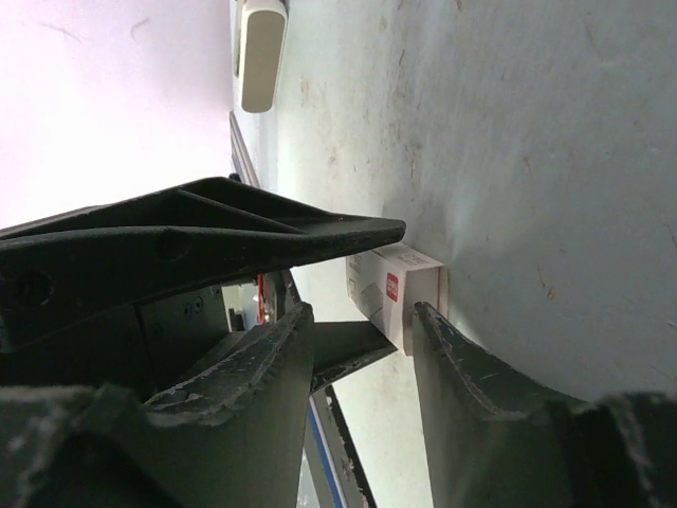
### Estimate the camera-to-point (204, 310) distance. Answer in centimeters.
18.4 cm

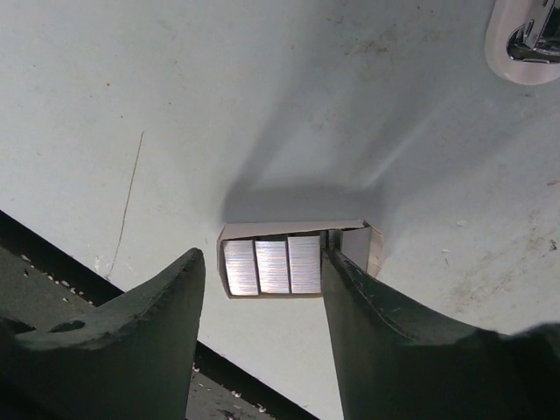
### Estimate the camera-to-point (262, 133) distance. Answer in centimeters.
13.7 cm

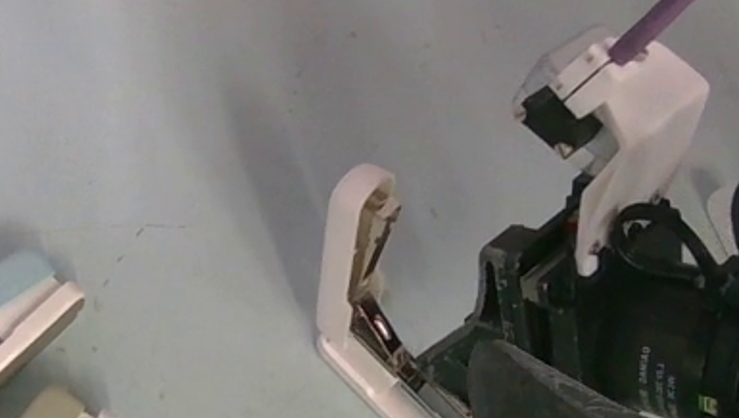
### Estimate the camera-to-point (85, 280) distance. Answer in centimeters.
38.9 cm

